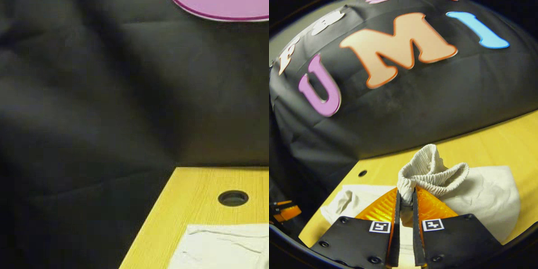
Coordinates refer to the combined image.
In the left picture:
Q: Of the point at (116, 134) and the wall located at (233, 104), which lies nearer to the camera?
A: the wall located at (233, 104)
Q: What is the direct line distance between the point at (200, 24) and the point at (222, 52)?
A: 7.1 centimeters
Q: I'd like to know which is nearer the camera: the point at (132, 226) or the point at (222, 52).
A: the point at (222, 52)
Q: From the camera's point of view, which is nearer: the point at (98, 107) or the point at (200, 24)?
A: the point at (200, 24)
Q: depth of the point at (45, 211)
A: 63.3 centimeters
